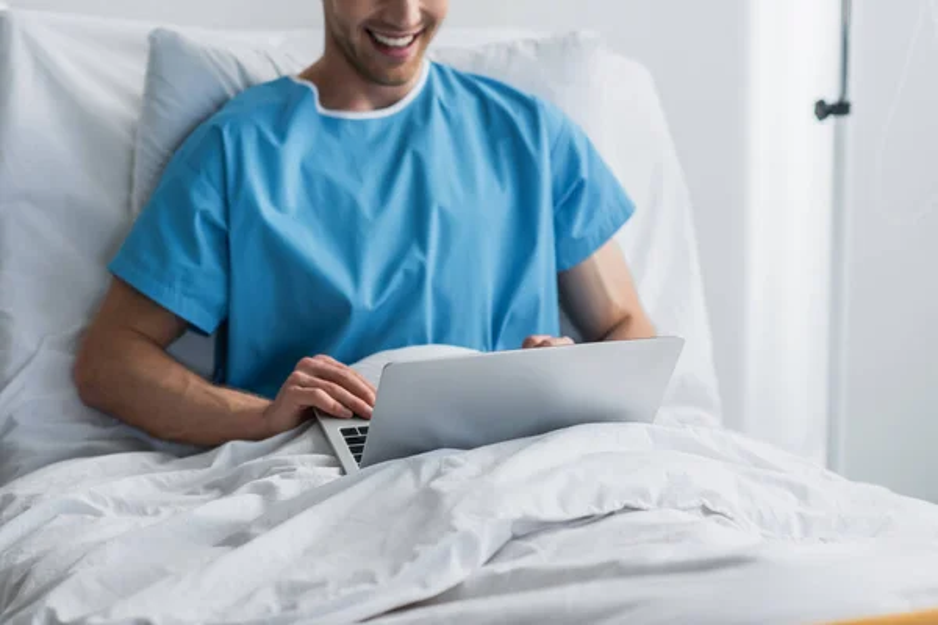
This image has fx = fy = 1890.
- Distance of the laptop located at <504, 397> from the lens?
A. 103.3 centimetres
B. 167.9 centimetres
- B
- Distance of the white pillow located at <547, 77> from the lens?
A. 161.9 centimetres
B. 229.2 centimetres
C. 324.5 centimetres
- B
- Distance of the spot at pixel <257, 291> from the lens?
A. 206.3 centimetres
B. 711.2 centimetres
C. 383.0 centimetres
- A
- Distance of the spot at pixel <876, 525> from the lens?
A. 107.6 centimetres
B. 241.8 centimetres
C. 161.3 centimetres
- C
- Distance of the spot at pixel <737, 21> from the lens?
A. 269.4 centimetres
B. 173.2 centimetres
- A
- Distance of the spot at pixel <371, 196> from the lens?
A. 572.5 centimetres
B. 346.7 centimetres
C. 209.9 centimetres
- C
